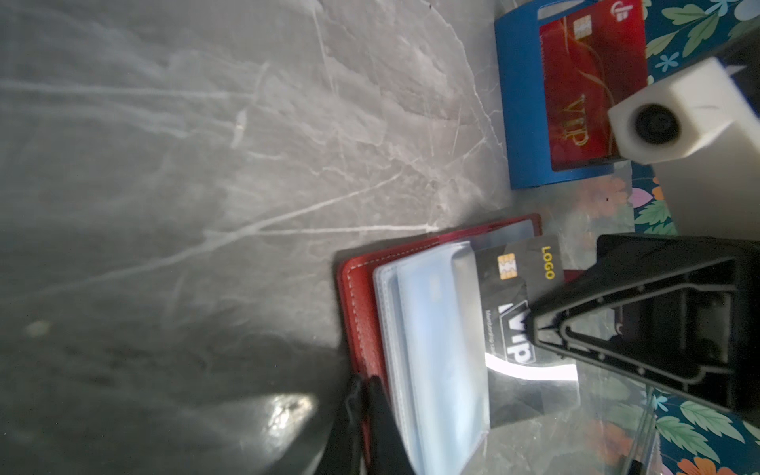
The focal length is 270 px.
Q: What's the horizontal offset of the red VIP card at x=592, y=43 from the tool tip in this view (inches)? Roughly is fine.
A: 5 inches right or so.
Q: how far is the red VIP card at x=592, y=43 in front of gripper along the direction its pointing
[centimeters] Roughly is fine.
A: 13 centimeters.
